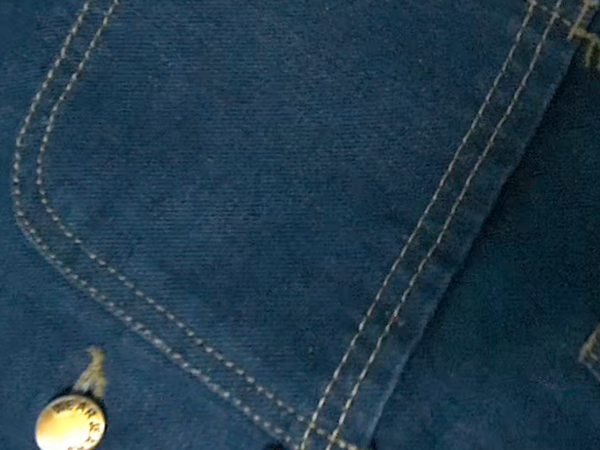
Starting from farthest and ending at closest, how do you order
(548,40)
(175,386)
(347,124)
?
(175,386) → (347,124) → (548,40)

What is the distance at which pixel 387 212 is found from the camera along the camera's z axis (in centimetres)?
14.8

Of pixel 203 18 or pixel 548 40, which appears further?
pixel 203 18

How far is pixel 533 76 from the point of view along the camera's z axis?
0.130 metres

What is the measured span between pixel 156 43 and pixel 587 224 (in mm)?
123

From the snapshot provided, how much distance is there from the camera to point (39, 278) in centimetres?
18.8

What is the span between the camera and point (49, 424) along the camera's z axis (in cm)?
18.8

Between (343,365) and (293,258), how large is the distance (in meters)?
0.028

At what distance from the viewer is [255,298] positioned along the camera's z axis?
0.161 m

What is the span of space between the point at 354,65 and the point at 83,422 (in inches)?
4.41

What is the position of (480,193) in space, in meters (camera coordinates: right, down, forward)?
(0.044, -0.007, 0.138)

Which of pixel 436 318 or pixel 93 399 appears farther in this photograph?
pixel 93 399

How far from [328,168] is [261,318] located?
3.9 centimetres

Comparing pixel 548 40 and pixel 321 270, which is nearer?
pixel 548 40

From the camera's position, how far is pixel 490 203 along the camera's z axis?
0.449ft

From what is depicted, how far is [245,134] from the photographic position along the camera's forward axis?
0.162 metres

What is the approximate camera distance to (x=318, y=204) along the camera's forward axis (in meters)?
0.155

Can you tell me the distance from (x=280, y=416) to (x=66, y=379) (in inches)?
2.40

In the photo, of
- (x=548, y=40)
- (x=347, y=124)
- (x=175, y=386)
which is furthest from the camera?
(x=175, y=386)

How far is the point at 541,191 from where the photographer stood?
13.3 centimetres

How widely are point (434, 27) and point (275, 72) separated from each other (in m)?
0.044

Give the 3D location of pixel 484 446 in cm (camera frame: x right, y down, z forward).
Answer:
(4.4, 4.9, 14.0)

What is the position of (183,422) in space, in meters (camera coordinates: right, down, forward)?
(-0.026, 0.045, 0.172)
